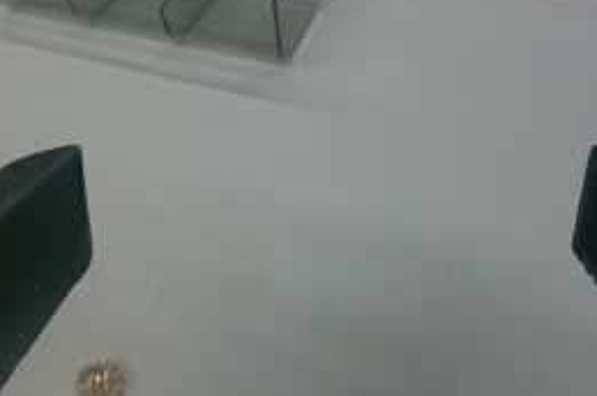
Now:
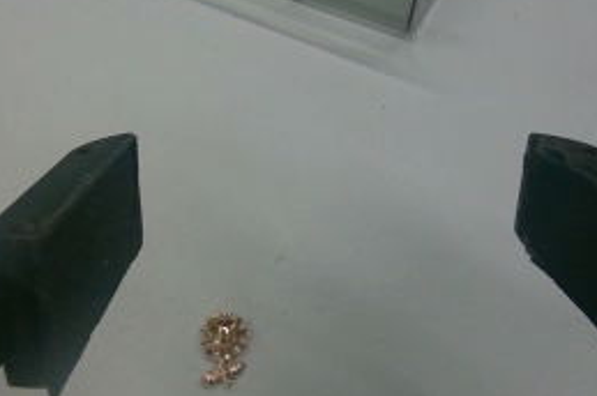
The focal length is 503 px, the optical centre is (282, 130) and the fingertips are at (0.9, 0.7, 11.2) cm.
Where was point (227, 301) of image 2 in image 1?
[101, 348]
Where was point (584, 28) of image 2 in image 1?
[452, 31]
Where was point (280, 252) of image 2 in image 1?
[160, 288]
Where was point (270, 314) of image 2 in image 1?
[150, 354]
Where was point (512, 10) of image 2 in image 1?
[384, 23]
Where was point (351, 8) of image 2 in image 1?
[229, 42]
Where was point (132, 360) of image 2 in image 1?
out of view
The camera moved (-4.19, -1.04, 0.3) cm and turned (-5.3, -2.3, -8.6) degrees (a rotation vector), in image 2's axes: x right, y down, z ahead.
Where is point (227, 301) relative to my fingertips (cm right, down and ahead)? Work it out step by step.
In image 1: (101, 348)
Lens distortion: small
Corrected for the turn = (101, 348) rotated by (5.3, 2.3, 8.6) degrees = (103, 266)
Disparity in x = 103 − 227 = -124 px
Pixels from centre = 103 − 282 = -179 px
Depth = (focal length × move right − pixels from centre × move ahead) / disparity = (503 × (-4.19) − (-179) × 0.3) / (-124) = (-2107.57 − (-53.7)) / (-124) = -2053.87 / (-124) = 16.6 cm
Right of the camera = (x − centre x) × depth / focal length = (227 − 282) × 16.6 / 503 = -1.8 cm
Down from the camera = (y − centre y) × depth / focal length = (301 − 130) × 16.6 / 503 = 5.6 cm
From the fingertips = (right, down, depth) − fingertips = (-1.8, 5.6, 16.6) − (0.9, 0.7, 11.2) = (-2.7, 4.9, 5.4) cm
Would the fingertips close on that exact spot? no
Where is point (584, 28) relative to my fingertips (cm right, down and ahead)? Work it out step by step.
In image 1: (452, 31)
Lens distortion: small
Corrected for the turn = (452, 31) rotated by (5.3, 2.3, 8.6) degrees = (496, 9)
Disparity in x = 496 − 584 = -88 px
Pixels from centre = 496 − 282 = 214 px
Depth = (focal length × move right − pixels from centre × move ahead) / disparity = (503 × (-4.19) − 214 × 0.3) / (-88) = (-2107.57 − 64.2) / (-88) = -2171.77 / (-88) = 24.7 cm
Right of the camera ≈ 15.0 cm
Down from the camera ≈ -5.1 cm
From the fingertips = (right, down, depth) − fingertips = (15.0, -5.1, 24.7) − (0.9, 0.7, 11.2) = (14.1, -5.8, 13.5) cm
Would the fingertips close on that exact spot? no
